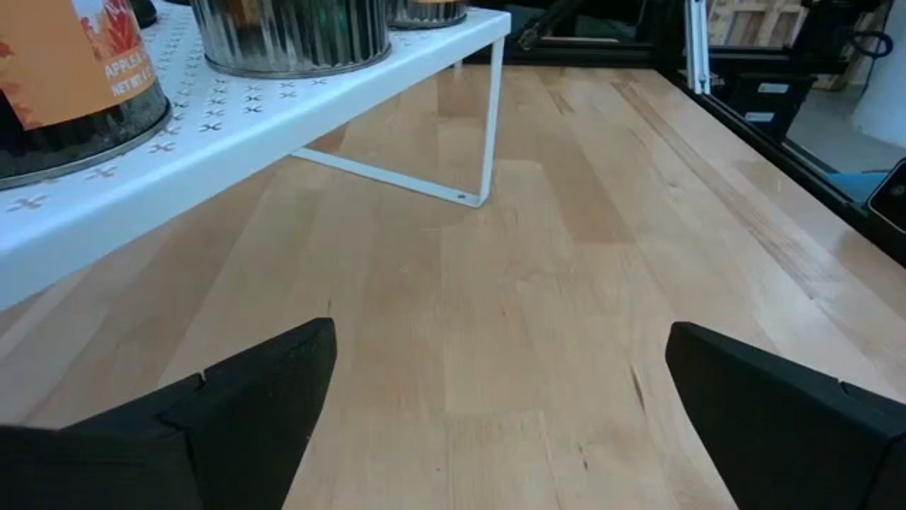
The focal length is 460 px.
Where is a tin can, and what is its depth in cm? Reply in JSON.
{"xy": [272, 37], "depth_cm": 16.1}
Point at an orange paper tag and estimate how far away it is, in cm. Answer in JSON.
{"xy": [77, 68], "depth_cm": 10.2}
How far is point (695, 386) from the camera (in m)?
0.094
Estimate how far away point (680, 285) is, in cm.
31.1
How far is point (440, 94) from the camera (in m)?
0.587
